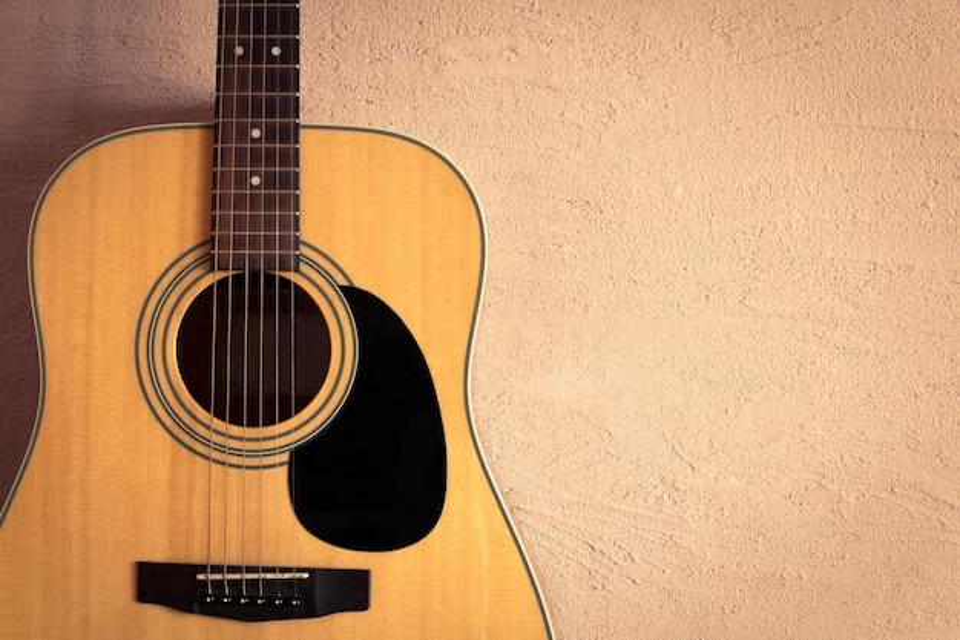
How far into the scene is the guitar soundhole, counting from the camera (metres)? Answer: 0.847 metres
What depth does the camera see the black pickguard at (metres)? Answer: 0.837 metres
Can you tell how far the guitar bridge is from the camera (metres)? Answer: 0.827 metres
